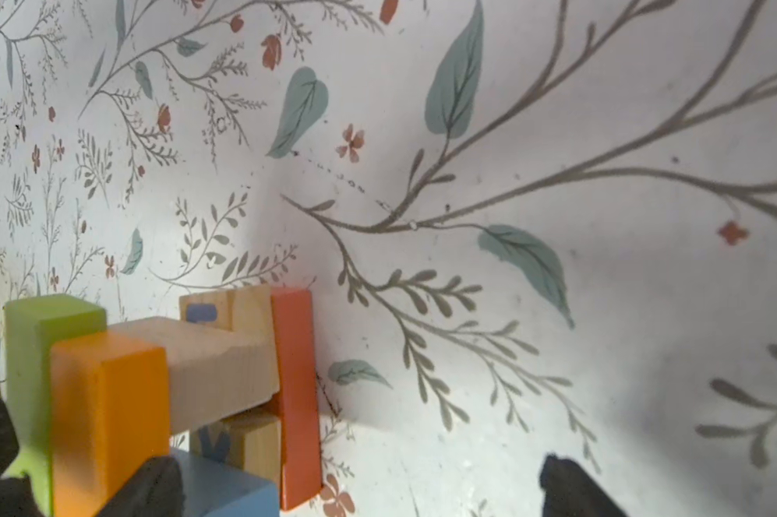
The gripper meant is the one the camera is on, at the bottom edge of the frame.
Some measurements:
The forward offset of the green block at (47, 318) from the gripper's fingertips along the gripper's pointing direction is 4 centimetres.
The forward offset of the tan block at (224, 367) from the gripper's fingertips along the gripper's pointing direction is 3 centimetres.
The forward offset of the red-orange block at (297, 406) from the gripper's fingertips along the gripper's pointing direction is 5 centimetres.
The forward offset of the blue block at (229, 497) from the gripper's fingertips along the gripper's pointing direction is 2 centimetres.
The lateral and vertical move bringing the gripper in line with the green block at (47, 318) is 7 centimetres left and 1 centimetre up.
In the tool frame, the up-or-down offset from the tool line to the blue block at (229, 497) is 3 centimetres down.
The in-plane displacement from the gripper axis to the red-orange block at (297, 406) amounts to 2 centimetres left and 4 centimetres down.
